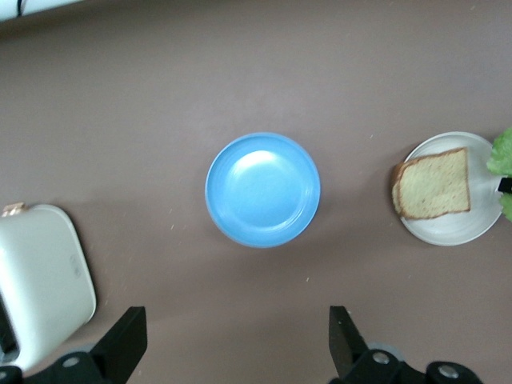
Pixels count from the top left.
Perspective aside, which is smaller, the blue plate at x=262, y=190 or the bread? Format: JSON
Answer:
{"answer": "bread"}
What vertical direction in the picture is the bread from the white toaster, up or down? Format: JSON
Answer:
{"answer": "up"}
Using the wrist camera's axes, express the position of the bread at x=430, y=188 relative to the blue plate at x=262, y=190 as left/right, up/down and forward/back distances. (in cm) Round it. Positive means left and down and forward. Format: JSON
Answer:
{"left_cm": -29, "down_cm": 0, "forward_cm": -3}
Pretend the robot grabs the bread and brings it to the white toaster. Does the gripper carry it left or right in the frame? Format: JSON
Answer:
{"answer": "left"}
